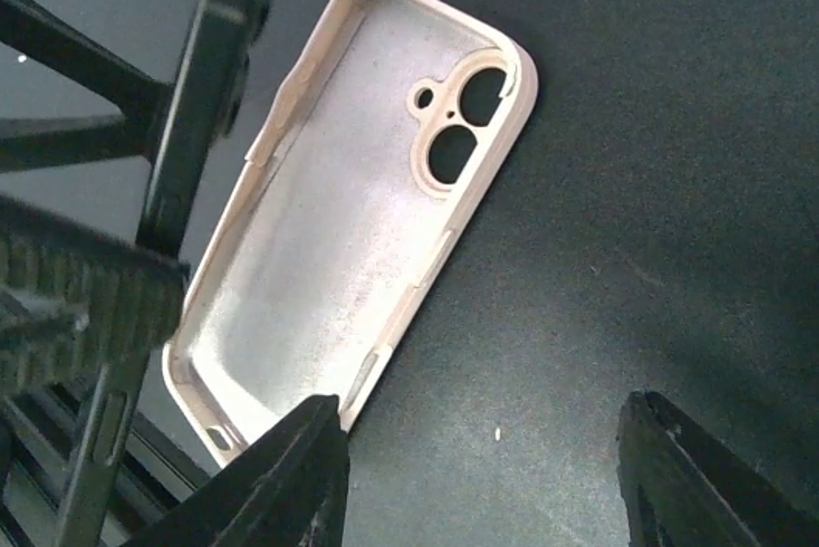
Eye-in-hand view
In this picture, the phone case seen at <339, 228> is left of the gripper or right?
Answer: left
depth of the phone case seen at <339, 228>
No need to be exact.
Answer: 7 inches
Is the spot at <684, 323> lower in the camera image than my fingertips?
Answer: no
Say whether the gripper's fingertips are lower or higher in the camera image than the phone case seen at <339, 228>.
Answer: lower
